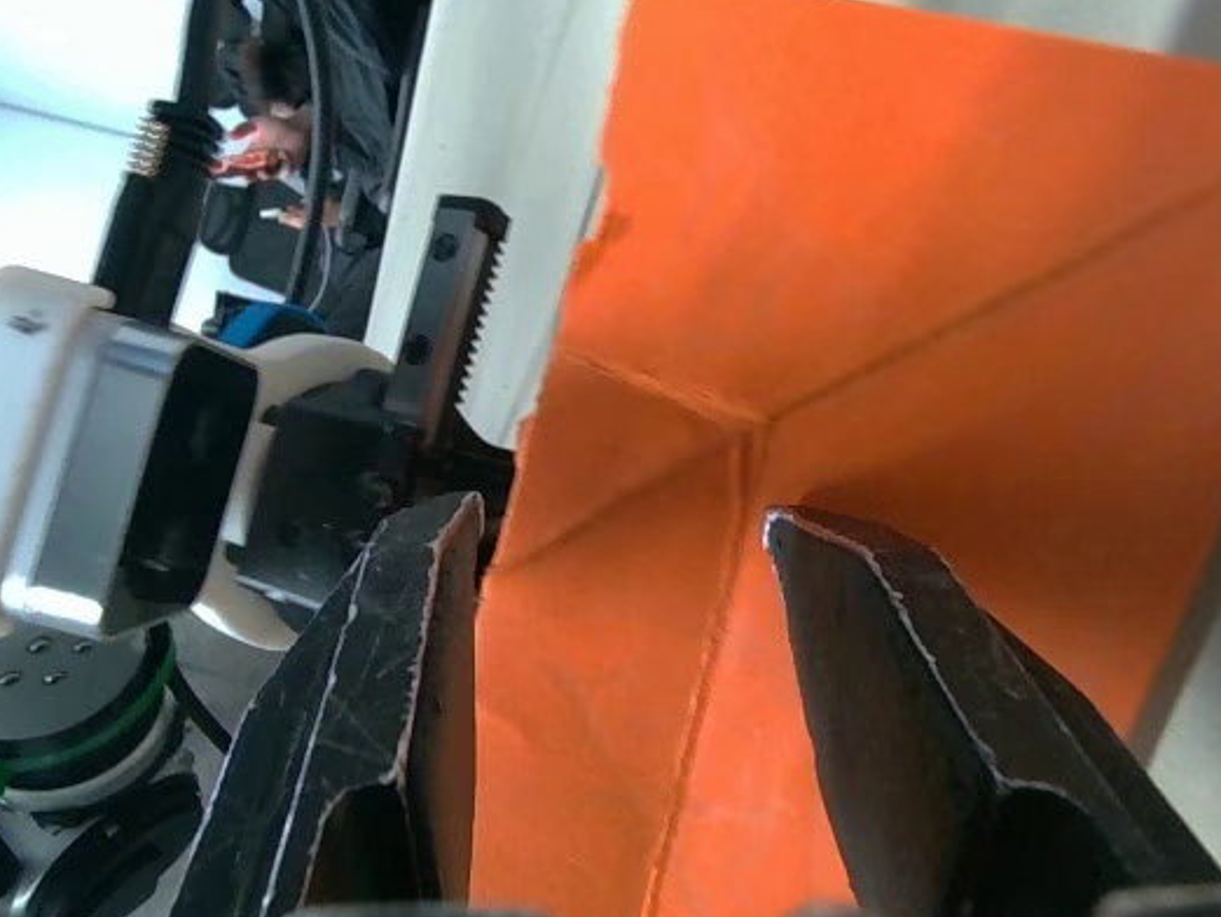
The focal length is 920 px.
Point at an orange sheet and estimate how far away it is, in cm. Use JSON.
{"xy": [957, 281], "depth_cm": 9.5}
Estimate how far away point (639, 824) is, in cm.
11.8
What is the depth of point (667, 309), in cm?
11.1
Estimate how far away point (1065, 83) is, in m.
0.091
